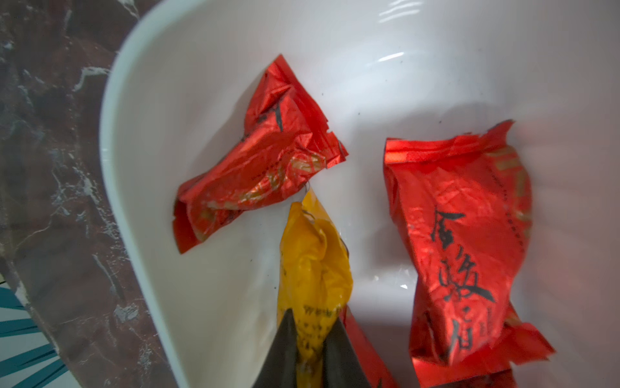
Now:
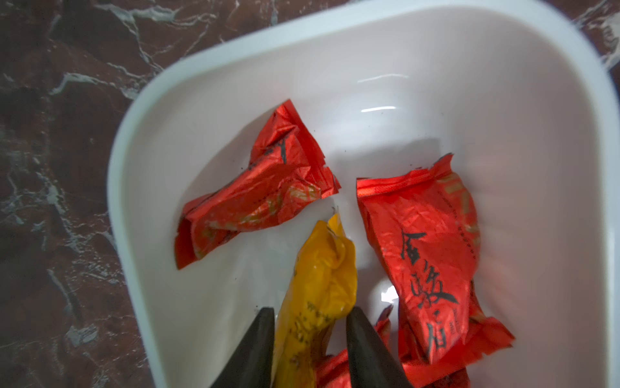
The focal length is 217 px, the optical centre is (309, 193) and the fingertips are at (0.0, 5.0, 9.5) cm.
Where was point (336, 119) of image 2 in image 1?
[347, 74]
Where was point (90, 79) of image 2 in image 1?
[103, 70]
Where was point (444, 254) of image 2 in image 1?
[484, 242]
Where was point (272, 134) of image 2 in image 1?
[265, 98]
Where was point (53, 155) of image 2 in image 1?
[83, 149]
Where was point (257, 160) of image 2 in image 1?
[251, 130]
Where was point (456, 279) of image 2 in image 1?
[496, 273]
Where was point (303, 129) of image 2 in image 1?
[299, 89]
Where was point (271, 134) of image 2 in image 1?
[263, 98]
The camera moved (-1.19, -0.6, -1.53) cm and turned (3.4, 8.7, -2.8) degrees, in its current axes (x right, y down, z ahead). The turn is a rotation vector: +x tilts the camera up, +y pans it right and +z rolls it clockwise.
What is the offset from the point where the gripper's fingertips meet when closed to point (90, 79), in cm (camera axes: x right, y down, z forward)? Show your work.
Same point in image 1: (103, 70)
Lens distortion: small
With the camera's turn undone = (103, 70) rotated by (-3.4, -8.7, 2.8) degrees = (47, 55)
Disparity in x = 47 - 90 = -43 px
Pixels from centre = 47 - 309 = -262 px
Depth = (focal length * move right - pixels from centre * move ahead) / disparity = (217 * (-1.19) - (-262) * (-1.53)) / (-43) = (-258.23 - 400.86) / (-43) = -659.09 / (-43) = 15.3 cm
Right of the camera: about -15.5 cm
Down from the camera: about -7.5 cm
Offset = (right, down, depth) - fingertips = (-15.5, -7.5, 15.3) - (0.0, 5.0, 9.5) = (-15.5, -12.5, 5.8) cm
If I closed now, would that point be between the fingertips? no
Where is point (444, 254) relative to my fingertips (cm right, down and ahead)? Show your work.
Same point in image 1: (484, 242)
Lens distortion: small
With the camera's turn undone = (484, 242) rotated by (-3.4, -8.7, 2.8) degrees = (435, 257)
Disparity in x = 435 - 444 = -9 px, too small to triangulate
Estimated depth: about 9.7 cm
Right of the camera: about 6.0 cm
Down from the camera: about 2.5 cm
Offset = (right, down, depth) - fingertips = (6.0, 2.5, 9.7) - (0.0, 5.0, 9.5) = (6.0, -2.5, 0.2) cm
If I closed now, would that point be between the fingertips? no
